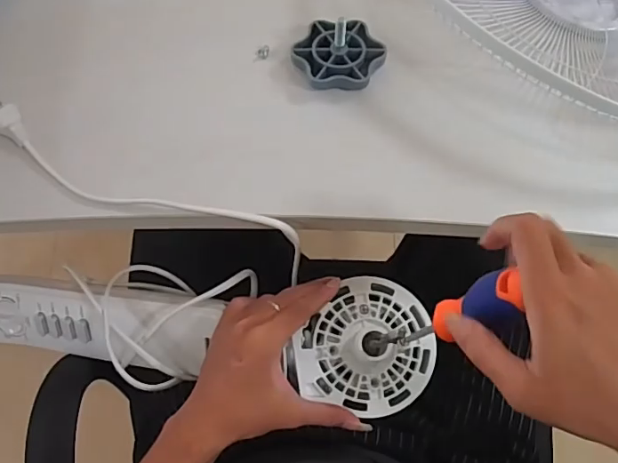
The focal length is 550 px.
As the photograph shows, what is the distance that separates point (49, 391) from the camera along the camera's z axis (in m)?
0.470

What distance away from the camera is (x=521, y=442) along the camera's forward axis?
43.9 cm

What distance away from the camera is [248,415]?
0.385 m

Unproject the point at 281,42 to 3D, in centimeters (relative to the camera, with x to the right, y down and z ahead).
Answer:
(-2.7, -17.1, 47.3)

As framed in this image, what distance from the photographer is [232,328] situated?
41.3 cm

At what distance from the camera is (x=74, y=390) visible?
47.0 cm

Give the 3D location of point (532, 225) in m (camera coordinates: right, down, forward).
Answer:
(0.114, -0.006, 0.266)

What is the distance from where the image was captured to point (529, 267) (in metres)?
0.259

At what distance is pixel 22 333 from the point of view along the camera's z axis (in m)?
0.498

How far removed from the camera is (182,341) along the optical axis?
45.7 cm

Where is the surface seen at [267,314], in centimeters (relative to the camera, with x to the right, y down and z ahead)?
(-3.2, 6.3, 41.4)

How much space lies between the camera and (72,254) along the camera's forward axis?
128.8 cm

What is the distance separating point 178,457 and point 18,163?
29.5 centimetres
